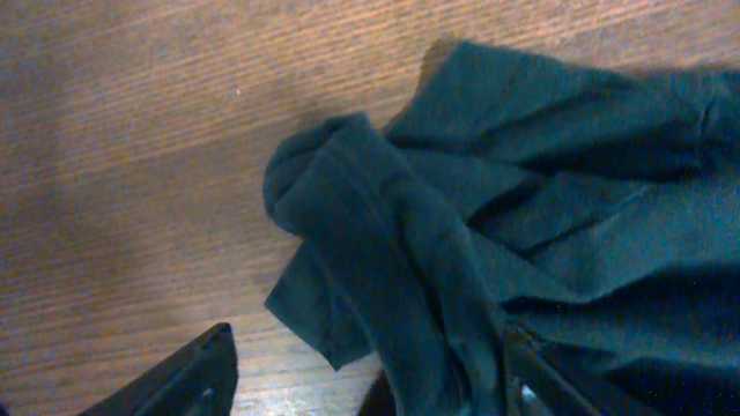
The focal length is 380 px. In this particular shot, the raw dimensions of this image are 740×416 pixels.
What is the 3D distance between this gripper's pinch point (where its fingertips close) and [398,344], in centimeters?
3.2

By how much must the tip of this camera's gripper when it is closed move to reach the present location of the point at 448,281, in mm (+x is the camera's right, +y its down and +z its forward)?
(26, -10, 27)

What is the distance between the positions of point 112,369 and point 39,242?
0.210 ft

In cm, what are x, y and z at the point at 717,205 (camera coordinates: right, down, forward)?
(10.4, -0.1, 11.2)

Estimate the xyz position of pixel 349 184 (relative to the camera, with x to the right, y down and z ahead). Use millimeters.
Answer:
(-7, -8, 128)

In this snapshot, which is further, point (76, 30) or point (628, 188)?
point (76, 30)

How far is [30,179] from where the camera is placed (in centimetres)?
16.1

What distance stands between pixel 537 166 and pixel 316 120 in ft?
0.26

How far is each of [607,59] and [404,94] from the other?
0.07 meters

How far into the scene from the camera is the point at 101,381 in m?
0.16

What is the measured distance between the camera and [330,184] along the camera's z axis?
0.422 feet

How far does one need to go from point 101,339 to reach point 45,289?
34 millimetres

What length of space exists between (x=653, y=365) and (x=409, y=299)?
0.08 meters

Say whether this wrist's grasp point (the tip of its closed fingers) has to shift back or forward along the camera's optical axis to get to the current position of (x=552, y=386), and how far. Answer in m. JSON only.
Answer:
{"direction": "back", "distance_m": 0.026}

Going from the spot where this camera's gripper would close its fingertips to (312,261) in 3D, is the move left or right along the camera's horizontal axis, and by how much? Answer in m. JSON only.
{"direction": "left", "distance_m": 0.020}

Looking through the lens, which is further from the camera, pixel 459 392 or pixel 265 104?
pixel 265 104

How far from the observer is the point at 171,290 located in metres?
0.15

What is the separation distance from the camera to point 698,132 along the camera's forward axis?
11.5 cm

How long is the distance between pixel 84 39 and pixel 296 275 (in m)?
0.13

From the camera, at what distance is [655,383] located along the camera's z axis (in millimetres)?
122

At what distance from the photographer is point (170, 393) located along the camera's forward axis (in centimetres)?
6.5

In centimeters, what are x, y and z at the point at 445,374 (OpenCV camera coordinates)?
(2.4, 5.4, 12.3)

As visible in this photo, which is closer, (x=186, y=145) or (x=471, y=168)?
(x=471, y=168)

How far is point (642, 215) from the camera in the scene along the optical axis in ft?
0.38

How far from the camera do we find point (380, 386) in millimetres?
146
